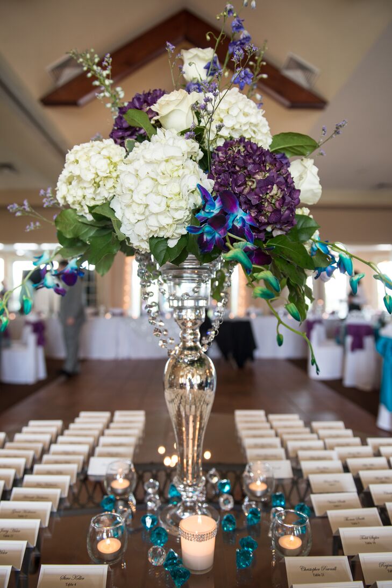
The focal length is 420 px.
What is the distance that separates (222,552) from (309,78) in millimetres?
5069

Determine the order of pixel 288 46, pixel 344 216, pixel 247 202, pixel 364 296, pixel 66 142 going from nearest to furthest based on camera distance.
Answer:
pixel 247 202
pixel 288 46
pixel 66 142
pixel 364 296
pixel 344 216

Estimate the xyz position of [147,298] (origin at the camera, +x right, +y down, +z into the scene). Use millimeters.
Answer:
(-114, 11, 988)

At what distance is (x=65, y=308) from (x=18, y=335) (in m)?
2.40

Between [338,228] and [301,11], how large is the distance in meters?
6.67

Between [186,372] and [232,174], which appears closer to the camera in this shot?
[232,174]

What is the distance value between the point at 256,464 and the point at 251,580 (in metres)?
0.33

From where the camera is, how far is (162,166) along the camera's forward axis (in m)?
0.68

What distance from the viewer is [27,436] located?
1.26 m

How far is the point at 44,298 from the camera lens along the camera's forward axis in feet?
45.7

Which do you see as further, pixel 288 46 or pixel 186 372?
pixel 288 46

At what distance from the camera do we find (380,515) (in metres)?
0.89

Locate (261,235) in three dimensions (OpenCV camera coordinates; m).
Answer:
(0.11, -0.10, 0.72)

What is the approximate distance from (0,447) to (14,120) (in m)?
5.18

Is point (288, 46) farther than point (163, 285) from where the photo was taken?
Yes

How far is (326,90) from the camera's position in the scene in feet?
15.3

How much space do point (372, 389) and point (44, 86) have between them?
517 cm

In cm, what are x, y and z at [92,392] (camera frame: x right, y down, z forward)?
(-116, 110, 470)

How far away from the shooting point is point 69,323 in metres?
5.62

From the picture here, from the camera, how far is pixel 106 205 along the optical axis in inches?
31.2

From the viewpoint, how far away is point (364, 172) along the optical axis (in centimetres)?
802

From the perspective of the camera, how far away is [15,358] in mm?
5316

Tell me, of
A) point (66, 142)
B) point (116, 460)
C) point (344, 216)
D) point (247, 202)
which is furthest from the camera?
point (344, 216)
